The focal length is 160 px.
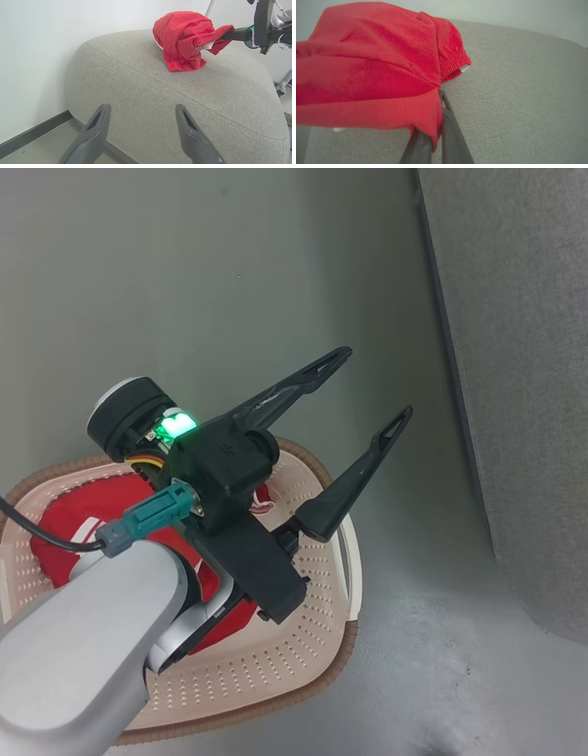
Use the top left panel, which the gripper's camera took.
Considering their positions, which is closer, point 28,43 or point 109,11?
point 28,43

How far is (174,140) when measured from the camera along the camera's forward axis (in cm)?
31.8

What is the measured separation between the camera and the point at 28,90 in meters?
0.395

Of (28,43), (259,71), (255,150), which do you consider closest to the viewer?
(255,150)

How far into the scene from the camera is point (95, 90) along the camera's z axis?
382 mm

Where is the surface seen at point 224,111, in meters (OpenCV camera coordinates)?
(0.148, 0.055, 0.301)

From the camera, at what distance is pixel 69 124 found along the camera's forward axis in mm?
552

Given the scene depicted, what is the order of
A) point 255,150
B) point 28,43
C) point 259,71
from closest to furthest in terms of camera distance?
point 255,150 → point 28,43 → point 259,71

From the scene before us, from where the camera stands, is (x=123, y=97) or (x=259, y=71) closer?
(x=123, y=97)

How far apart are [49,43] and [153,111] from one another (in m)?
0.298

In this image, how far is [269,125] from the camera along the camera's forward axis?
0.292 metres

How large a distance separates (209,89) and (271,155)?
161mm

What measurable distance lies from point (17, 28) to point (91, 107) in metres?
0.225

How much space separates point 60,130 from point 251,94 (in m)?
0.561

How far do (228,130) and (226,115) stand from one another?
0.029m

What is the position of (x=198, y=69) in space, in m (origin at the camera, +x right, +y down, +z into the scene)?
(0.118, -0.026, 0.375)

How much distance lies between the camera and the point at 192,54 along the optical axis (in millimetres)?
322

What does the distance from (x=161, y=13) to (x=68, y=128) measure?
0.652m

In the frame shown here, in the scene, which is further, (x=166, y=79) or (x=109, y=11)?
(x=109, y=11)

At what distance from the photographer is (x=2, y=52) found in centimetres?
31.1

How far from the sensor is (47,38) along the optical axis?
383mm

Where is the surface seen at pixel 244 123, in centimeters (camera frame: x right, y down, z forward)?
(18.0, 7.5, 28.9)

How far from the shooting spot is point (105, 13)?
511 millimetres
